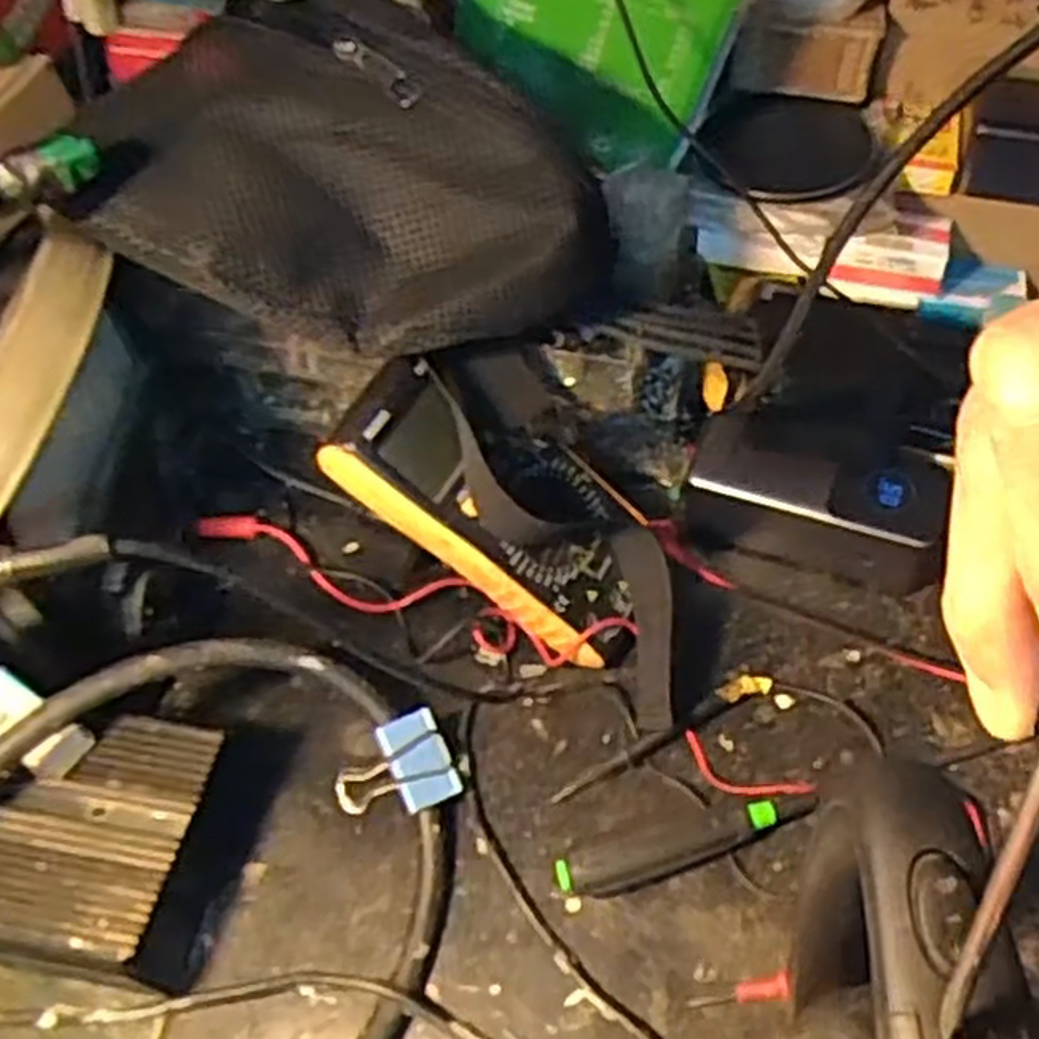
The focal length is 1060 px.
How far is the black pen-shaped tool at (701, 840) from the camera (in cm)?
47.0
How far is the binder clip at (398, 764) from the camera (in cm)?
48.3
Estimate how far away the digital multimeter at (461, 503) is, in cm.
50.1
